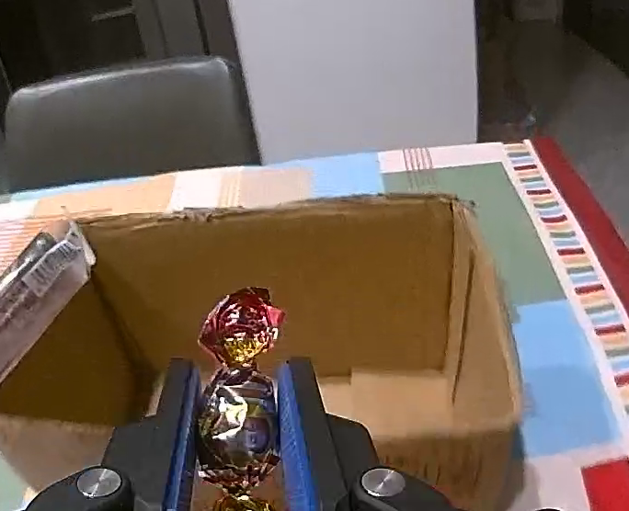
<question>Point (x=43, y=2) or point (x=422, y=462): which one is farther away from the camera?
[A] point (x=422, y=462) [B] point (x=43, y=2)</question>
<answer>B</answer>
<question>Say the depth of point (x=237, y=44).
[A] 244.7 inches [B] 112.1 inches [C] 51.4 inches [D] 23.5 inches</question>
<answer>C</answer>
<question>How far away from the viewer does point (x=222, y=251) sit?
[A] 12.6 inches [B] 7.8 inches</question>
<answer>A</answer>
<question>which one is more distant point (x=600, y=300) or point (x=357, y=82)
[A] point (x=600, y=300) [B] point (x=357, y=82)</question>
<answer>B</answer>
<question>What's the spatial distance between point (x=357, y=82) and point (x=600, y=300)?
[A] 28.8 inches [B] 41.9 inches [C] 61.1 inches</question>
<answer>B</answer>
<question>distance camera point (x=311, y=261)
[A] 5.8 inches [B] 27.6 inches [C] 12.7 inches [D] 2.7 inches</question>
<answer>C</answer>
